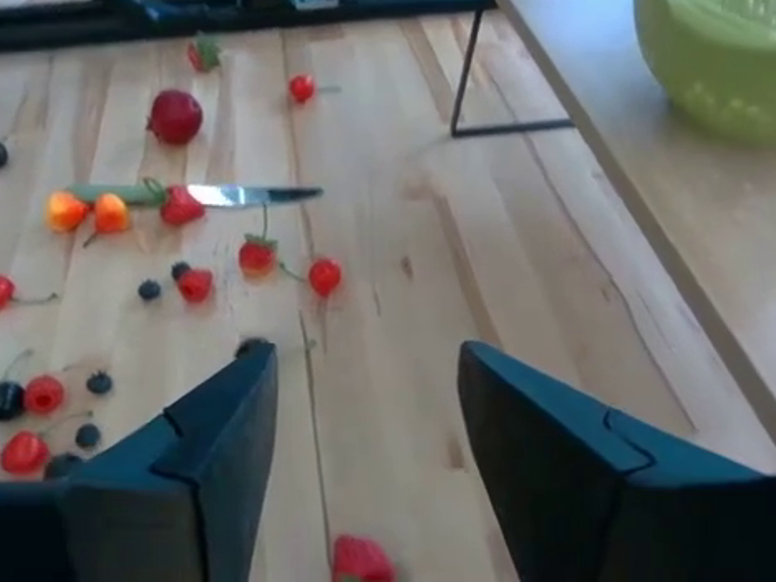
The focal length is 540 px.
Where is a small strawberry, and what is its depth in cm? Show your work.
Location: (358, 557)
Opposite edges: (334, 558), (388, 558)
Size in the image = 388 - 334 = 54 px
Actual size ≈ 2.7 cm
Depth = focal length · actual size / size in the image = 540 · 2.7 / 54 = 27.0 cm
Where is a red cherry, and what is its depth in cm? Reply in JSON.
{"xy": [325, 272], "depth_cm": 38.2}
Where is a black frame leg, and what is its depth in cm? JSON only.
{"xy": [543, 125], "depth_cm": 50.0}
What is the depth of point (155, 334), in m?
0.376
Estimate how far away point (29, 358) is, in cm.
36.6
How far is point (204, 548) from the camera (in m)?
0.063
